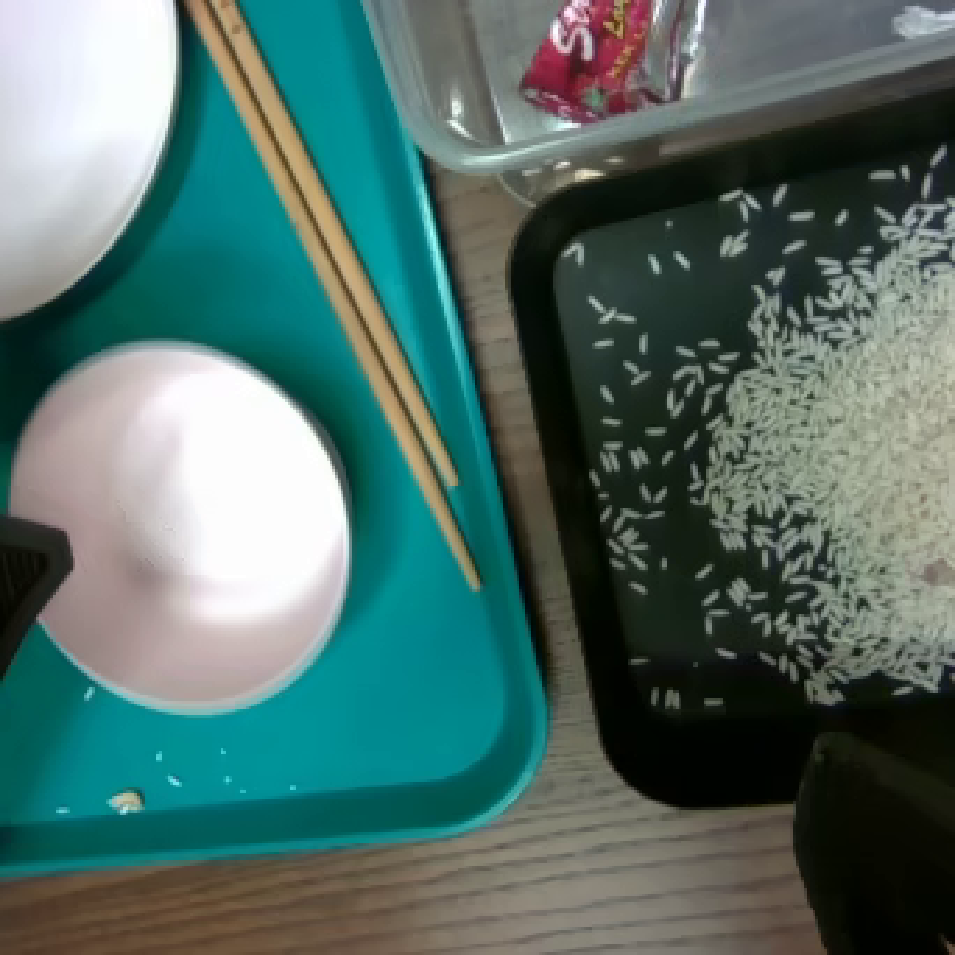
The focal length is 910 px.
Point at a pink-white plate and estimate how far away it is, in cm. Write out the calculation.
Pixel: (174, 462)
Endpoints: (180, 344), (180, 710)
Size in pixels = 710 - 344 = 366 px
Physical size ≈ 13.1 cm
Depth = focal length · physical size / size in pixels = 910 · 13.1 / 366 = 32.6 cm
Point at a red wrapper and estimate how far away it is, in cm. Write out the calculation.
Pixel: (607, 60)
Endpoints: (556, 17), (682, 44)
Size in pixels = √((682 - 556)² + (44 - 17)²) = 129 px
Physical size ≈ 3.7 cm
Depth = focal length · physical size / size in pixels = 910 · 3.7 / 129 = 26.1 cm
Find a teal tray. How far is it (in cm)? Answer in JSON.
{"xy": [389, 755], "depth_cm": 33.1}
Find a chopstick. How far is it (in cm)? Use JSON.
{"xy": [328, 261], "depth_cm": 30.5}
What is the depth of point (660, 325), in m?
0.282
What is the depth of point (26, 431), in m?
0.323
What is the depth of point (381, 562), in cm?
31.9
